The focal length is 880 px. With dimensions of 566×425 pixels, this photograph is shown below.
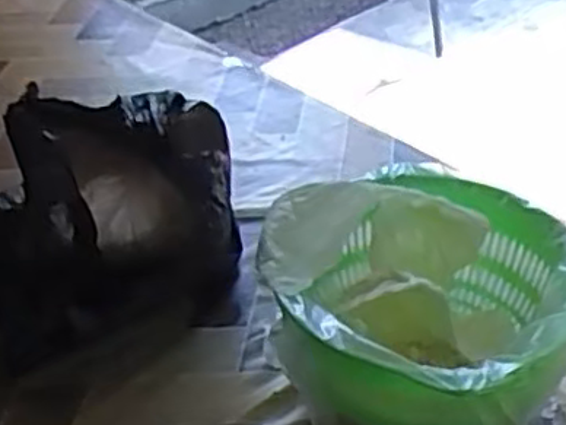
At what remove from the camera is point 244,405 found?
2.155ft

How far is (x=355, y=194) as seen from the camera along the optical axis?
666mm

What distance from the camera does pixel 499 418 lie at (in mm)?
552

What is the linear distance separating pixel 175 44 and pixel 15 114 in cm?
52.0

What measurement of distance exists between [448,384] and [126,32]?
2.628 ft

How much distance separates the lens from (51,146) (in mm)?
640

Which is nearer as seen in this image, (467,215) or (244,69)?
(467,215)

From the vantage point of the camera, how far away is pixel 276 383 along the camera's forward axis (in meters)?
0.670

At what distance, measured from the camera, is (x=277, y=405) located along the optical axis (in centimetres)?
65.2

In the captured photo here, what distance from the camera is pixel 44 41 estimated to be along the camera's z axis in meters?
1.126

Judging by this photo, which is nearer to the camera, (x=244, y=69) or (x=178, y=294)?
(x=178, y=294)

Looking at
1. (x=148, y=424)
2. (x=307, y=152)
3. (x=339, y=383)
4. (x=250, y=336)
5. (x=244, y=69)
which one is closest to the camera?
(x=339, y=383)

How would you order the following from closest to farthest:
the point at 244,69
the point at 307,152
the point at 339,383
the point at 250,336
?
the point at 339,383 → the point at 250,336 → the point at 307,152 → the point at 244,69

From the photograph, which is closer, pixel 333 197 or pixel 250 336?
pixel 333 197

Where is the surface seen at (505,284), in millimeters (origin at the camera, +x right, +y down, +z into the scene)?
(176, 56, 688)

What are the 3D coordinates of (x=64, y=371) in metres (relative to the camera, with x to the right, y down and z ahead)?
(-0.166, 0.122, 0.680)

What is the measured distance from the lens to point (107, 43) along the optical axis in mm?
1181

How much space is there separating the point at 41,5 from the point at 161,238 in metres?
0.699

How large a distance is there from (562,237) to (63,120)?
38.8 centimetres

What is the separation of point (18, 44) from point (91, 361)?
0.577m

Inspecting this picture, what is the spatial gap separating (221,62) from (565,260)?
624 millimetres

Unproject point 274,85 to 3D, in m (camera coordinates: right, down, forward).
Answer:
(-0.008, -0.149, 1.067)

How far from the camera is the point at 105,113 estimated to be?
0.691 metres
